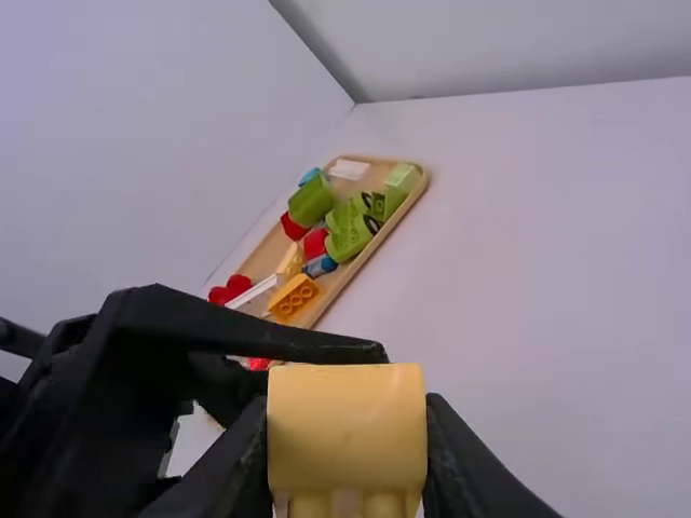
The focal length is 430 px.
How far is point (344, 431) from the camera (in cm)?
8.1
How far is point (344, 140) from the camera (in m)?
0.752
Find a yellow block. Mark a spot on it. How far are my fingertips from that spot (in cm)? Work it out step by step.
Where the fingertips would meet: pixel (349, 419), depth ≈ 9.5 cm
Yellow block: pixel (346, 426), depth ≈ 8.1 cm
Ahead = object depth − fingertip depth = 8.1 − 9.5 = -1.4 cm
Right of the fingertips ≈ -0.1 cm
Down from the fingertips ≈ -0.4 cm
Straight-line distance = √(ahead² + right² + down²) = √((-1.4)² + (-0.1)² + (-0.4)²) = 1.5 cm
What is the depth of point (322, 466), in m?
0.080
